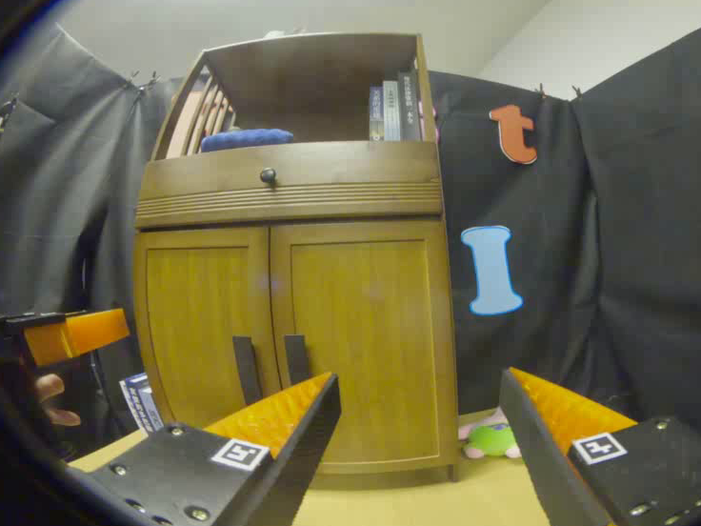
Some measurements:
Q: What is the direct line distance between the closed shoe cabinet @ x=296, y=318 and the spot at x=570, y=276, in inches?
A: 35.5
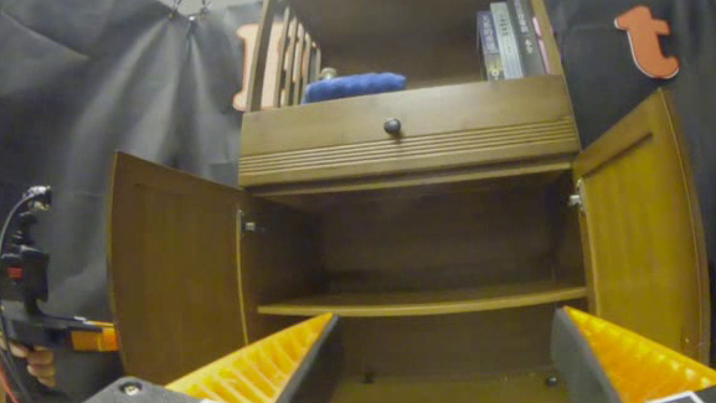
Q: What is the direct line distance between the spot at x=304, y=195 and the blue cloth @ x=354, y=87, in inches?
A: 8.9
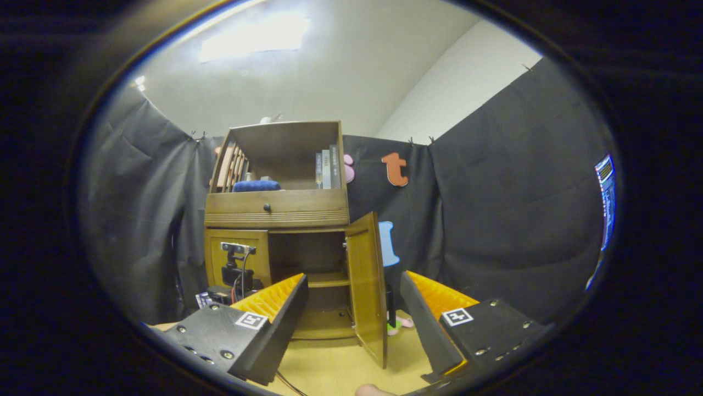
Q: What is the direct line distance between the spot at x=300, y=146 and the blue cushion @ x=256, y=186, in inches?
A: 18.0
